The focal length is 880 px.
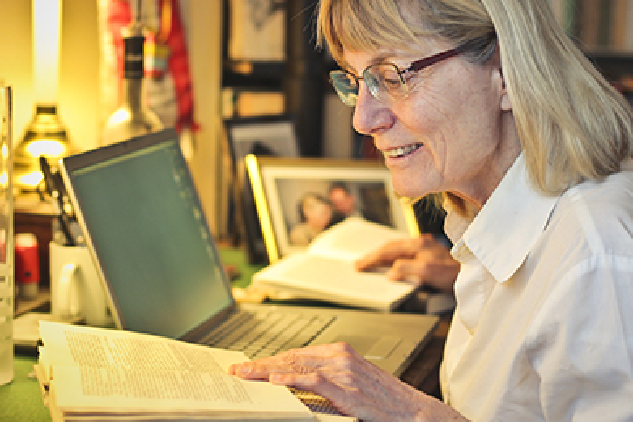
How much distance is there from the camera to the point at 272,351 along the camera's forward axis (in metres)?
1.17

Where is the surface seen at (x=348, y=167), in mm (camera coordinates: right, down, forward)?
(66, -89, 1790)

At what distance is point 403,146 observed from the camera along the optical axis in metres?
1.12

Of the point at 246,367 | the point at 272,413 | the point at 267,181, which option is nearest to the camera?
the point at 272,413

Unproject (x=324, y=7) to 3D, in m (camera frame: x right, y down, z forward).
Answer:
(0.01, -0.26, 1.13)

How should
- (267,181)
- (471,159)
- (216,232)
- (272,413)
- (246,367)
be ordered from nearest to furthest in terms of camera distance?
(272,413) → (246,367) → (471,159) → (267,181) → (216,232)

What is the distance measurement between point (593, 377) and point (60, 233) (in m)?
0.78

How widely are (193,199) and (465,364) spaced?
0.52m

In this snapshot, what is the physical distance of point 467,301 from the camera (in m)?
1.14

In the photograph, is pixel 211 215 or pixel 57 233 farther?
pixel 211 215

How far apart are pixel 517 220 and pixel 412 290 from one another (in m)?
0.50

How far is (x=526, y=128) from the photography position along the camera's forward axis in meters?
1.00

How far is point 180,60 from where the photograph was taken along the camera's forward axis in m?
2.06

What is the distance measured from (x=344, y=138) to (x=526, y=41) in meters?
1.22

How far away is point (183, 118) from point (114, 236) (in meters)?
0.97

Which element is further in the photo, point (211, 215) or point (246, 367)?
point (211, 215)

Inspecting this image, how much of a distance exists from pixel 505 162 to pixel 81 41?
4.08 feet

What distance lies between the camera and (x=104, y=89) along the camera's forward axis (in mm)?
1947

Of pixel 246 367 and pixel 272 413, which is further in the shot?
pixel 246 367

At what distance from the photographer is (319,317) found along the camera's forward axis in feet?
4.47

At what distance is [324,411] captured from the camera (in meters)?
0.89

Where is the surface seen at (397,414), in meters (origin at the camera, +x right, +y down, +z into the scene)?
(0.08, 0.20, 0.88)

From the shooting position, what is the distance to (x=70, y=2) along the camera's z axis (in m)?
2.00
